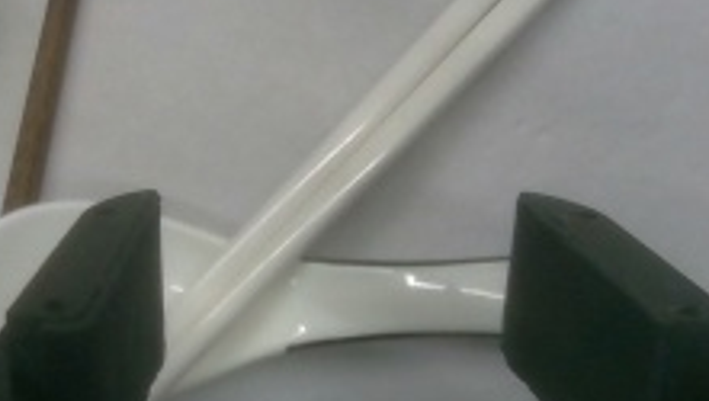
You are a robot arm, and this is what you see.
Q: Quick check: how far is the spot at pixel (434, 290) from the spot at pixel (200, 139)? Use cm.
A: 6.2 centimetres.
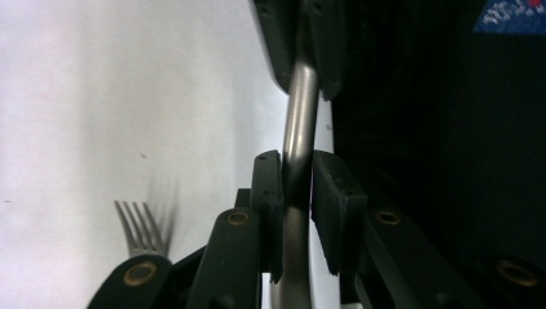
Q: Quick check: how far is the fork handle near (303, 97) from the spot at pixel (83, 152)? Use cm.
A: 16.5 centimetres.
